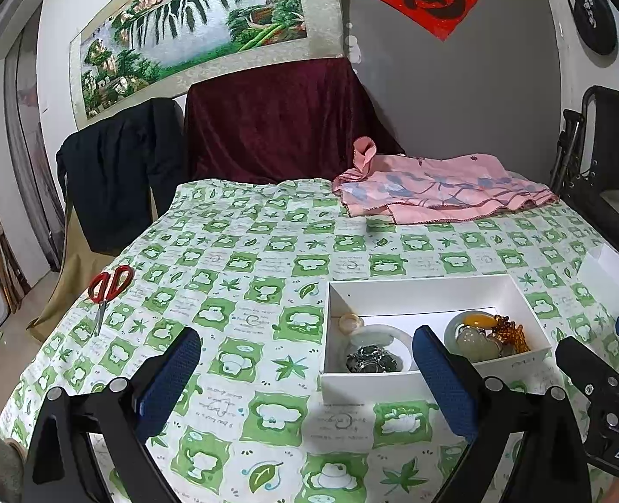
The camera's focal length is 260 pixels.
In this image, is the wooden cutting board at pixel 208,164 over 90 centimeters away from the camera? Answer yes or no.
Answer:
I can't find the wooden cutting board in this picture.
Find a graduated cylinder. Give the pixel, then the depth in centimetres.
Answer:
I can't spot any graduated cylinder.
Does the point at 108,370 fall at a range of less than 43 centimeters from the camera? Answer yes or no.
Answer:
yes
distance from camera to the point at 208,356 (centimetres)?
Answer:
21.8 centimeters, roughly.
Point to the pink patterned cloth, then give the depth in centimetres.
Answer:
439,193, 44.6 centimeters
